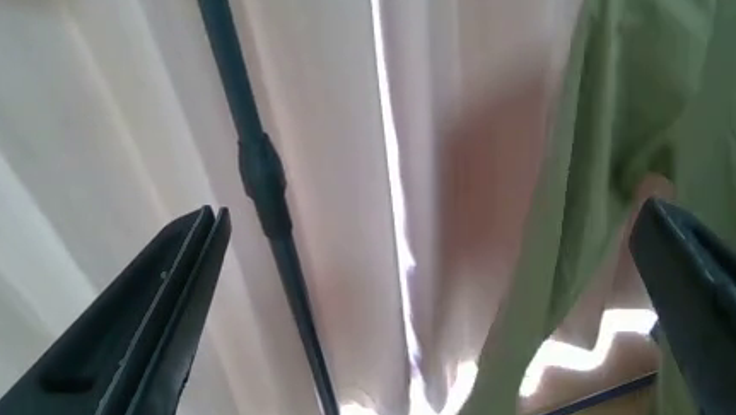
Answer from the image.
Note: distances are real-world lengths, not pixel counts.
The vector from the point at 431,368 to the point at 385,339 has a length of 0.14 m.
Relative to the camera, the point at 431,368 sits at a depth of 0.99 m.
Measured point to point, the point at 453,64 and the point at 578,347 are 0.80 m apart.
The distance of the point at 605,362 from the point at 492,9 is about 0.84 m.
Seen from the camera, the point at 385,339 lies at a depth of 0.90 m.
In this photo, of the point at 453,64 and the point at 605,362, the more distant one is the point at 605,362.
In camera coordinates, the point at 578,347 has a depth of 1.17 m.
